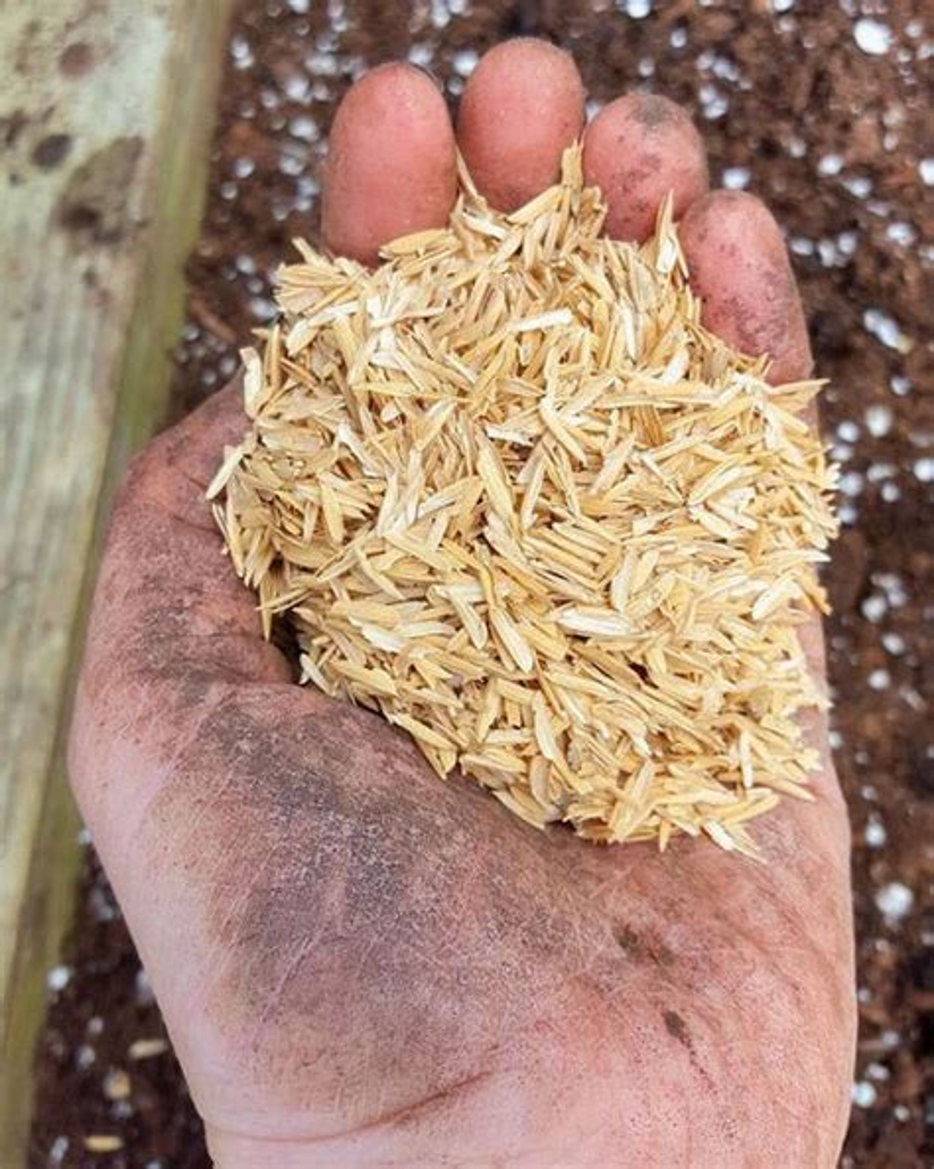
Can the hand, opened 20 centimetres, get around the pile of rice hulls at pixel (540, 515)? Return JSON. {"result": true}
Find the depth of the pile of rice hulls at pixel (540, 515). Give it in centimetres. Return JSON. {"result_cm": 27.4}
